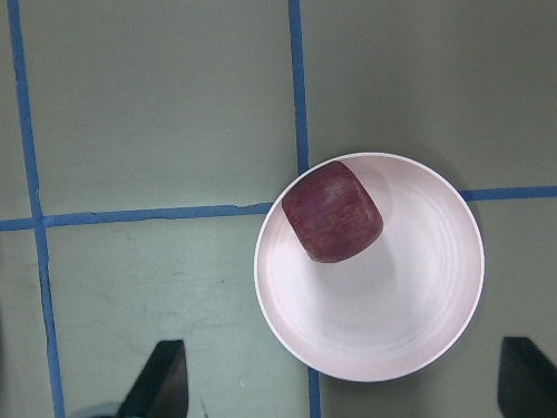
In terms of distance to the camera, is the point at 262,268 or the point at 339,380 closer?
the point at 262,268

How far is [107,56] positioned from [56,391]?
0.309 m

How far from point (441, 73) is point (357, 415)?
0.321 metres

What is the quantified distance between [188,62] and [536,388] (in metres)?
0.402

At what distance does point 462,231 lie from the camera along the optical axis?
44.2cm

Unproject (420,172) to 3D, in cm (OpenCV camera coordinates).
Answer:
(11.9, -3.1, 43.3)

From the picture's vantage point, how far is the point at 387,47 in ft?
1.471

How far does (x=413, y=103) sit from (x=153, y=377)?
1.262ft

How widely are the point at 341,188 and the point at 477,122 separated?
0.157 meters

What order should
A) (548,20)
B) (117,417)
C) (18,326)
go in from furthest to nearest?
(18,326) → (548,20) → (117,417)

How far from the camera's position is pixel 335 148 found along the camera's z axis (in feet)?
1.505

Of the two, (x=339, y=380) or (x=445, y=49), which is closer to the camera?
(x=445, y=49)

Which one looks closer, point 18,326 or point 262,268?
point 262,268

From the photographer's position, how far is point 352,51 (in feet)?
1.476

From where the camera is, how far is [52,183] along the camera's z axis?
0.470 meters

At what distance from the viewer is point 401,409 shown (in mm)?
481

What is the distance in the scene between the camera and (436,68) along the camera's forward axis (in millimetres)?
449

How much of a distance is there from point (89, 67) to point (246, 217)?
7.32 inches

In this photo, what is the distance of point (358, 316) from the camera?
1.540 ft

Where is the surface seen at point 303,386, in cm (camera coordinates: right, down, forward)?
(2.3, 16.6, 48.1)

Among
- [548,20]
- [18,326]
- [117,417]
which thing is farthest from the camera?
[18,326]

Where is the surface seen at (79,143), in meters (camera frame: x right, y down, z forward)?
(-0.173, -0.057, 0.466)

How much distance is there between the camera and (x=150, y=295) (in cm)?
47.8
